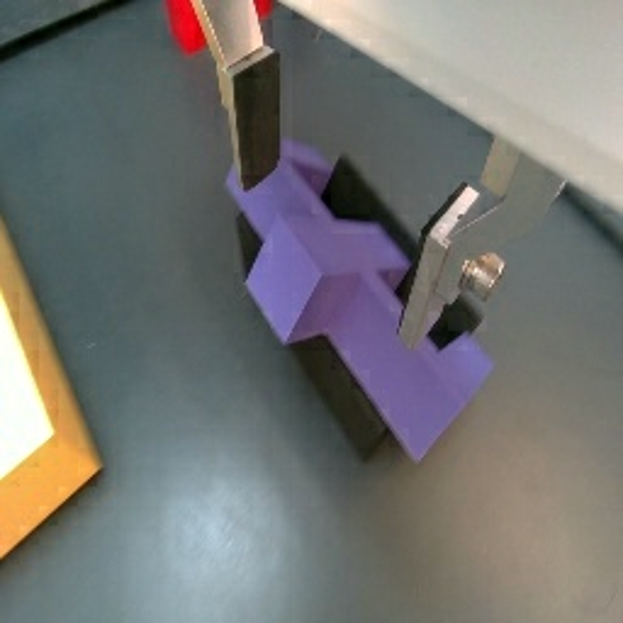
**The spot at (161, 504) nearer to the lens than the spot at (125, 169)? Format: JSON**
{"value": true}

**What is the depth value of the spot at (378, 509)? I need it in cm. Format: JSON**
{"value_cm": 20.9}

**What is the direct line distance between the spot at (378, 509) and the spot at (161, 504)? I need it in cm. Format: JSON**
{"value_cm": 11.8}

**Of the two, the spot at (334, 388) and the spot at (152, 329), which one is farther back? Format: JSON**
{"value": "spot at (152, 329)"}

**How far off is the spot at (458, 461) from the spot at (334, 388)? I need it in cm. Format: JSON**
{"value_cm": 8.4}

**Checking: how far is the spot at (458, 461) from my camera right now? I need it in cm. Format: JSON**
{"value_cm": 22.1}

